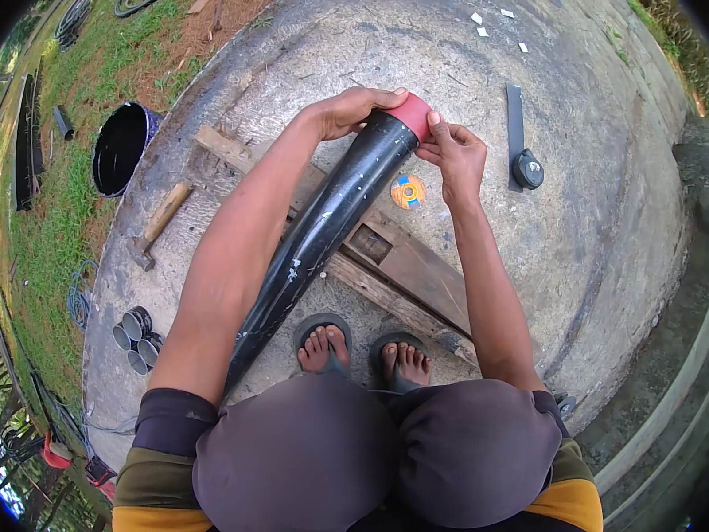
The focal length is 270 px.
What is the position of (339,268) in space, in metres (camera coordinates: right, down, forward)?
(-0.023, 0.004, 0.417)

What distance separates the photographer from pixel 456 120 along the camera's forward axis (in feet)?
1.346

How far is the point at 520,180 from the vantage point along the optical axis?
0.408m

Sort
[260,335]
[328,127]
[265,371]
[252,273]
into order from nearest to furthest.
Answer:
[252,273], [328,127], [260,335], [265,371]

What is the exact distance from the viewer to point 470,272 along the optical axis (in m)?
0.326

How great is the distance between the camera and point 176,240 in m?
0.450

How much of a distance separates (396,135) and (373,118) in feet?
0.134

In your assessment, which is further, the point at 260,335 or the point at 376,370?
the point at 376,370

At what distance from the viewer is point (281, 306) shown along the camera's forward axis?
1.178 ft

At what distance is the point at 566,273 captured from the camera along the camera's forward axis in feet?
1.505

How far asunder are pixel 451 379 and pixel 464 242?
0.340 metres

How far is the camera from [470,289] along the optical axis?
0.332 m

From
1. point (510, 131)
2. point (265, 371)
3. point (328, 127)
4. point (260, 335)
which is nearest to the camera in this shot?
point (328, 127)

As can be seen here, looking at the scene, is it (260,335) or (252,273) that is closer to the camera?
(252,273)

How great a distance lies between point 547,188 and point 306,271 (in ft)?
1.576

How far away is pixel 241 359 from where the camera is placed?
37.3cm

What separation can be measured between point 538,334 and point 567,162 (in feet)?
1.247

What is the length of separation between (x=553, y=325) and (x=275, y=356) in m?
0.609

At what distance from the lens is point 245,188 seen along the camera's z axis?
242 mm

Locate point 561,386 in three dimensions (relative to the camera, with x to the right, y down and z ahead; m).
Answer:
(0.547, 0.317, 0.514)

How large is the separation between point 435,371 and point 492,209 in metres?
0.334

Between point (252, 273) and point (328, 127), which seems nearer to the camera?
point (252, 273)

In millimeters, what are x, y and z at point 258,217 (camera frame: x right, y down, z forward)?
(-93, -47, 249)
